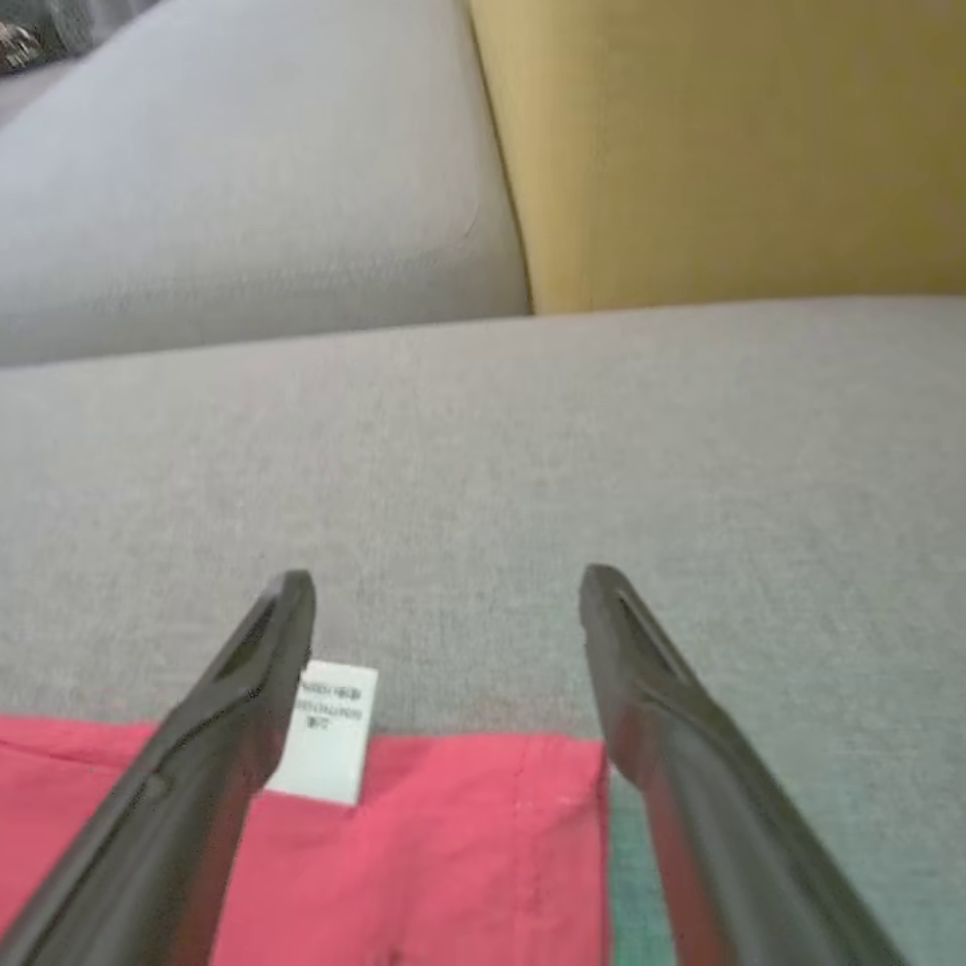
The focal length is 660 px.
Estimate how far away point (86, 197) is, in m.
0.504
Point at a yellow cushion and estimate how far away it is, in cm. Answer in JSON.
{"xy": [786, 133], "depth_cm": 33.0}
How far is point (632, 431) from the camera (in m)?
0.244
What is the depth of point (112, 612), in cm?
20.4
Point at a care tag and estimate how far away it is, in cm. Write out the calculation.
Pixel: (329, 723)
Endpoints: (310, 800), (333, 663)
Size in the image = √((333 - 310)² + (800 - 663)²) = 139 px
Physical size ≈ 3.4 cm
Depth = focal length × physical size / size in the image = 660 × 3.4 / 139 = 16.1 cm
